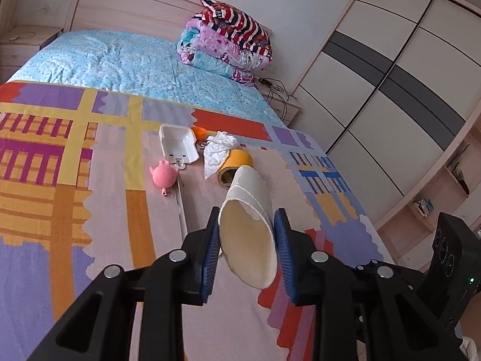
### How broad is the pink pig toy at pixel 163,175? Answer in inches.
My estimate is 1.3 in.

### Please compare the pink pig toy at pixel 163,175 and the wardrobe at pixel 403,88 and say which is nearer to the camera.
The closer one is the pink pig toy.

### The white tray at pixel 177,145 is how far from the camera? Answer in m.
Roughly 0.321 m.

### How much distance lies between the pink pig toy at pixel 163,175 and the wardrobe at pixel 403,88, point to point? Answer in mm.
They're about 1953 mm apart.

